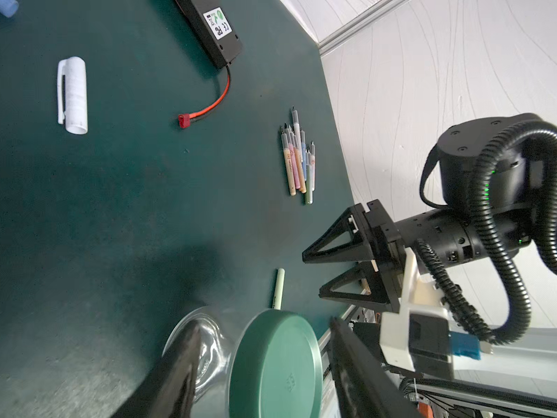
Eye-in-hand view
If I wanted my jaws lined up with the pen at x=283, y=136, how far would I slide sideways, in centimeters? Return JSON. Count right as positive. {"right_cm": 4.2}
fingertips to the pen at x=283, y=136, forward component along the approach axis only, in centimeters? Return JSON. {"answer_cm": 38.3}
